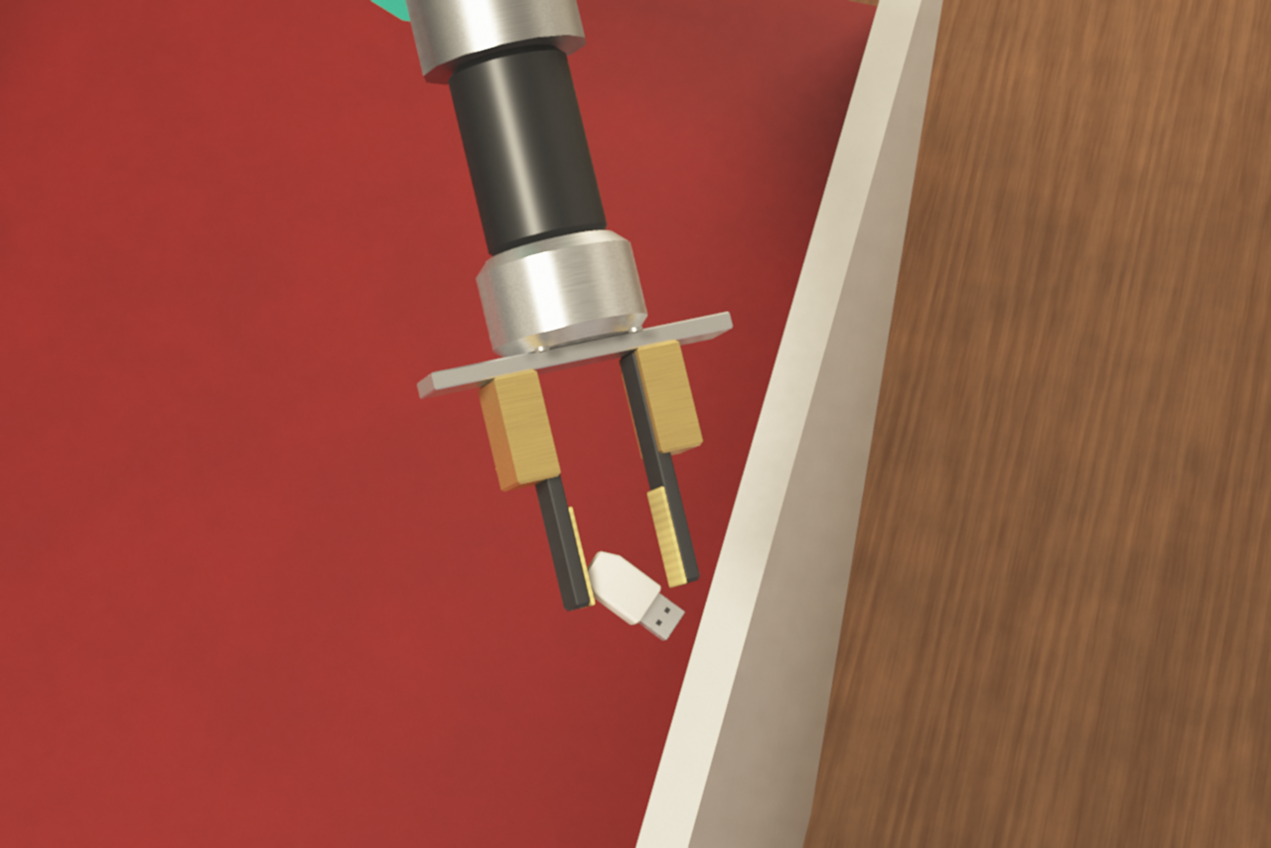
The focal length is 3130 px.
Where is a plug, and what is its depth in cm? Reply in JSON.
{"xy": [632, 595], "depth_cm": 107.9}
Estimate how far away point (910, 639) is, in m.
2.574
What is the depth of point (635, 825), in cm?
143.1
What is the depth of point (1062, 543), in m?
2.638
